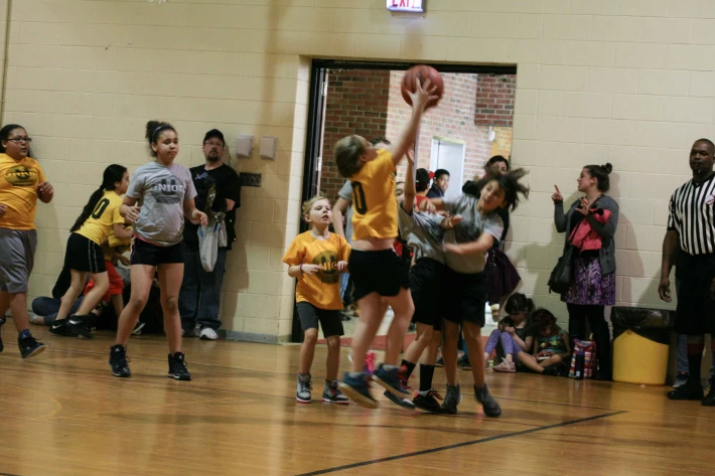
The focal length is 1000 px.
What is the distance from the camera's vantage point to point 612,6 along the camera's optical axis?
866 cm

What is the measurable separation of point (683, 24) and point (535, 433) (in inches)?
186

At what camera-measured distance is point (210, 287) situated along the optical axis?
31.0 ft

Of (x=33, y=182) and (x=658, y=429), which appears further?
(x=33, y=182)

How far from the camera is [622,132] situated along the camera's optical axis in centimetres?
863

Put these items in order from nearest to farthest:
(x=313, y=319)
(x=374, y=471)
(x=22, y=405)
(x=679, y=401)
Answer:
(x=374, y=471)
(x=22, y=405)
(x=313, y=319)
(x=679, y=401)

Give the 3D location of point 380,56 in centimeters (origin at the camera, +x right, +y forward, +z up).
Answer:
(21, 917, 167)

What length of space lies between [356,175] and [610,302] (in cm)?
400

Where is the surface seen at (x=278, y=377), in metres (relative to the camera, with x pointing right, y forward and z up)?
(-0.55, 6.97, -0.98)

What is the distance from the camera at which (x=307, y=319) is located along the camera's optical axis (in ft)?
19.4

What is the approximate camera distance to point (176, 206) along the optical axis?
630cm

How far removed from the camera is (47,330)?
9215mm

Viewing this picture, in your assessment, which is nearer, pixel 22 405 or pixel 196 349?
pixel 22 405

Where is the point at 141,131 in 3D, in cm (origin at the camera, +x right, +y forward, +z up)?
(-211, 977, 104)

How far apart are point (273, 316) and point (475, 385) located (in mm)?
4122

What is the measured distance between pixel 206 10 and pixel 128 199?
3.93 m

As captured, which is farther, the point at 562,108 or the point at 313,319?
the point at 562,108

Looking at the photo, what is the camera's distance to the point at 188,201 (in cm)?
648

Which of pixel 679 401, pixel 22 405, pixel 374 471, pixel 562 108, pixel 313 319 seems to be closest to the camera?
pixel 374 471

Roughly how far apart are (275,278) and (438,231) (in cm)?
417

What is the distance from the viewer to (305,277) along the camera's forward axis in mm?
5933

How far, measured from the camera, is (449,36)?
29.6ft

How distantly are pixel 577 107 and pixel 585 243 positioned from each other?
1.22m
